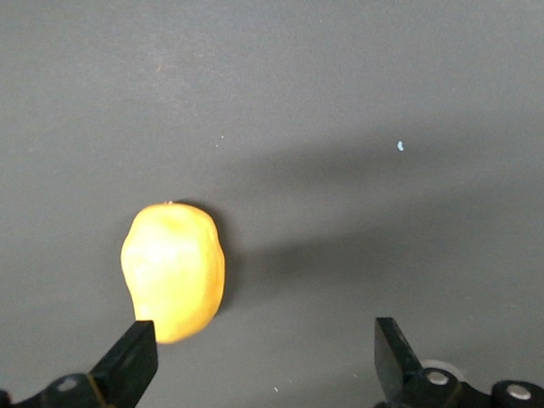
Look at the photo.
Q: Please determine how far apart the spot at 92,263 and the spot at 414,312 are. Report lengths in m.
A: Just about 0.246 meters.
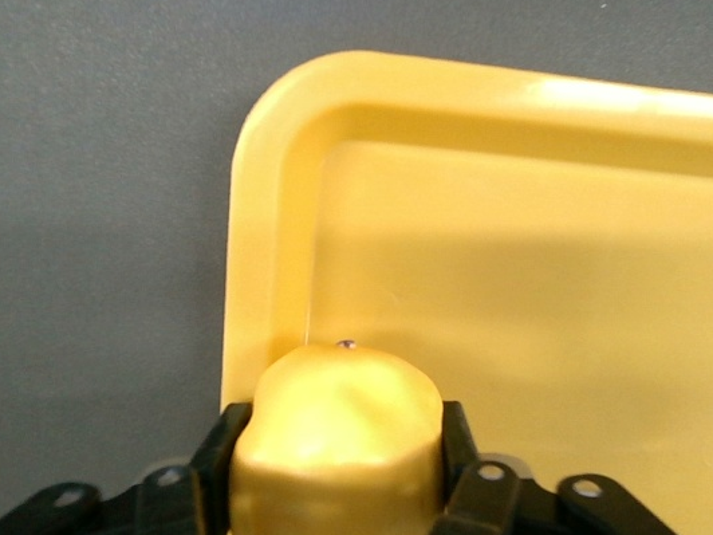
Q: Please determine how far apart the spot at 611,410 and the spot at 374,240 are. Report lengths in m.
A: Just about 0.113 meters.
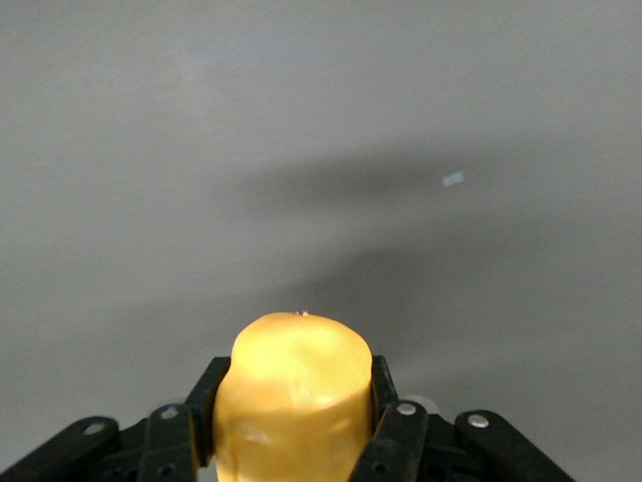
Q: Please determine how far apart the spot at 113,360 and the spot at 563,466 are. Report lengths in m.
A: Just about 0.373 meters.
